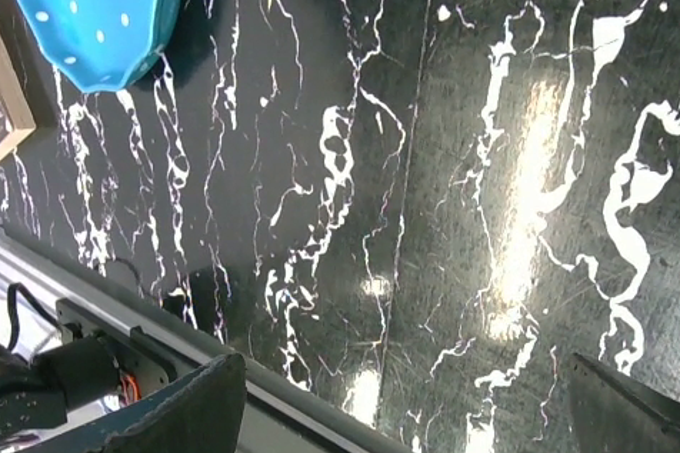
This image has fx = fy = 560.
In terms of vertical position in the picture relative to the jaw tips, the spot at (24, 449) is further down.
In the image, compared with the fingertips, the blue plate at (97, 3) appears higher.
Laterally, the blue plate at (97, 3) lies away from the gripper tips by 22.6 cm to the left.
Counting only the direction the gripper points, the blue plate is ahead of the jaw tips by 34.3 cm.
